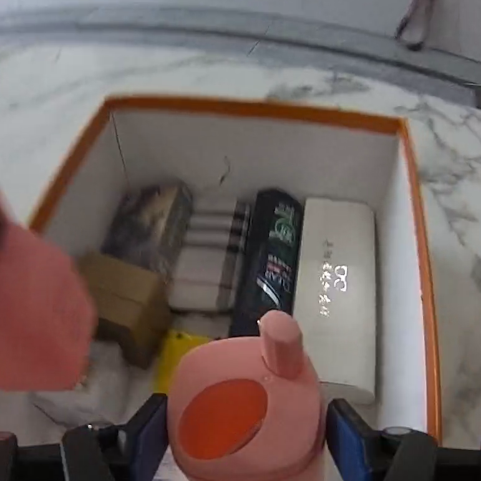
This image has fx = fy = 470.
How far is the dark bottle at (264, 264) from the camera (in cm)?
32.5
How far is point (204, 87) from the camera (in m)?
0.520
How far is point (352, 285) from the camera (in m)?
0.319
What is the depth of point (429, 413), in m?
0.185
